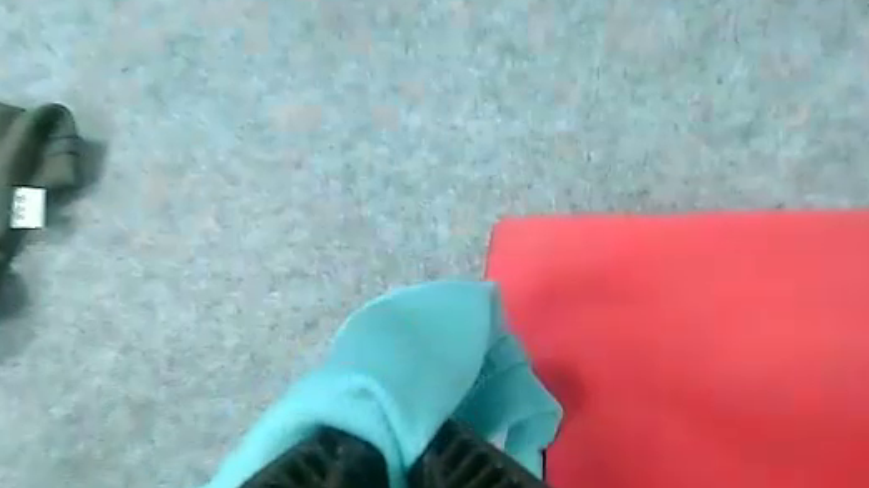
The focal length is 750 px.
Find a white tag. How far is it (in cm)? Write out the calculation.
Position in the image: (27, 202)
Edge pixels: (27, 229), (29, 187)
Size in the image = √((29 − 27)² + (229 − 187)²) = 42 px
Real size ≈ 1.5 cm
Depth = focal length × real size ÷ size in the image = 750 × 1.5 ÷ 42 = 26.8 cm
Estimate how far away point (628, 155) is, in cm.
25.9
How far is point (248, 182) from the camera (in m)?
0.278
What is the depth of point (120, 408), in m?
0.253
